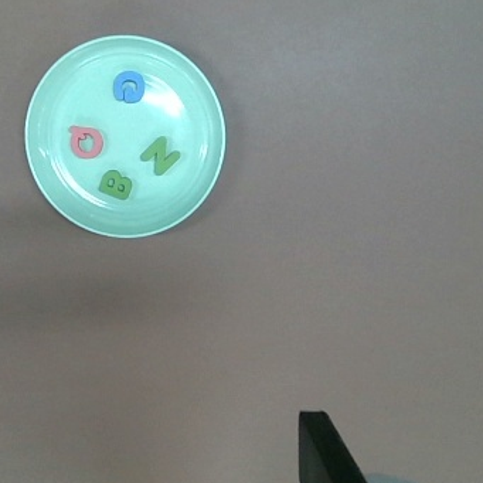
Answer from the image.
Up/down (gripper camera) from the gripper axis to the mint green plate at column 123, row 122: Up
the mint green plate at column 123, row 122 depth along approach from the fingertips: 41 centimeters
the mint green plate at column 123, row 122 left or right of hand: Left
